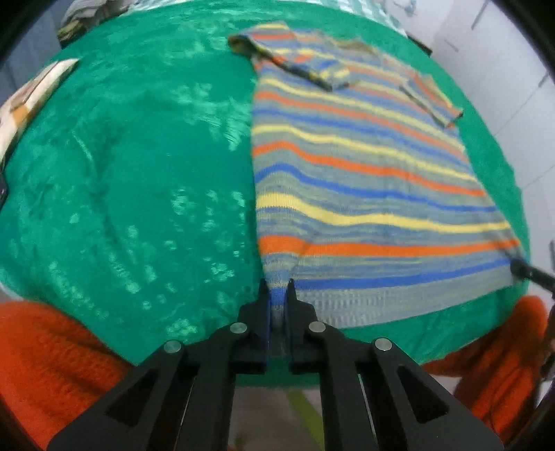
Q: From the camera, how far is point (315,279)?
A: 134mm.
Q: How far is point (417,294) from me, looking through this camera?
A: 140mm.
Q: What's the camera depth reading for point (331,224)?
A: 150mm.
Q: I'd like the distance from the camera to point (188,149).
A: 160mm.
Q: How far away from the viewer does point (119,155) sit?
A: 149mm.
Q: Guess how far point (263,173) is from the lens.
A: 153mm.
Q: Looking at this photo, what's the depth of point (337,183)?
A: 166mm.
